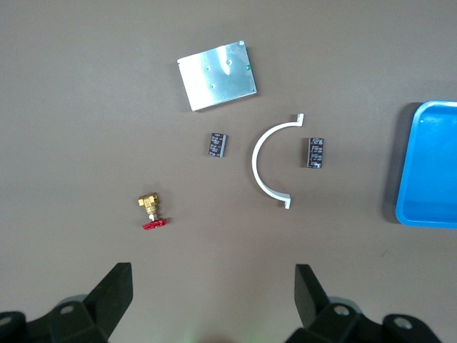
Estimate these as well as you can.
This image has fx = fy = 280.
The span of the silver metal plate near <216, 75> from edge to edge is 13.0 centimetres.
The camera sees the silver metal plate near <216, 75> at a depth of 52.5 centimetres.
